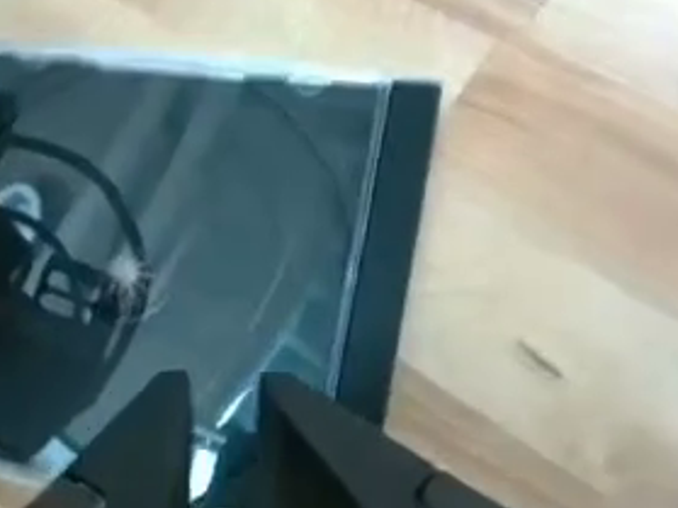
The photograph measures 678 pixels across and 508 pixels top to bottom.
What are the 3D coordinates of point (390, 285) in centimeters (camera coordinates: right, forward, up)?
(1.2, 20.7, -0.8)

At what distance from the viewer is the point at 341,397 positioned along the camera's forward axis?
203 mm

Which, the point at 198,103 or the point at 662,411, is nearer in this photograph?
the point at 662,411

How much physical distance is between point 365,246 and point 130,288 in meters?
0.066

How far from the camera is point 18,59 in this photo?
9.19 inches

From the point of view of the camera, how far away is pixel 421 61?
222 mm

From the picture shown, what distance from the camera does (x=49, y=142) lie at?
0.227 m

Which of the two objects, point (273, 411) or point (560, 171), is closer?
point (273, 411)

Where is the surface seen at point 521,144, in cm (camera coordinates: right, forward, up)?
(4.5, 21.7, 2.8)

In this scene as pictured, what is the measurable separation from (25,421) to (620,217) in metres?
0.166

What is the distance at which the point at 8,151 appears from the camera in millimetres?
228

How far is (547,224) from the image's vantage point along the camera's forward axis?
0.698 ft

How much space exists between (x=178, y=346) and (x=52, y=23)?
0.359 feet

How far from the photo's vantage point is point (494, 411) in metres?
0.206

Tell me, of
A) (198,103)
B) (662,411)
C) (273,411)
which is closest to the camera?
(273,411)

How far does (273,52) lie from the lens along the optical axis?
0.227 m

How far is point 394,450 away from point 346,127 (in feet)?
0.473

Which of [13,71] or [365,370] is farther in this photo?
[13,71]

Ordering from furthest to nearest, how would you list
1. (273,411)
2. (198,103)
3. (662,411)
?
(198,103) → (662,411) → (273,411)

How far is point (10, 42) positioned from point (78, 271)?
0.078 metres

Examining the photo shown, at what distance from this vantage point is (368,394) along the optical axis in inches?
7.94

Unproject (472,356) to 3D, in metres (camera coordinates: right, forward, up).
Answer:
(0.032, 0.208, -0.026)

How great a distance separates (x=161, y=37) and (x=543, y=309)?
0.129 m
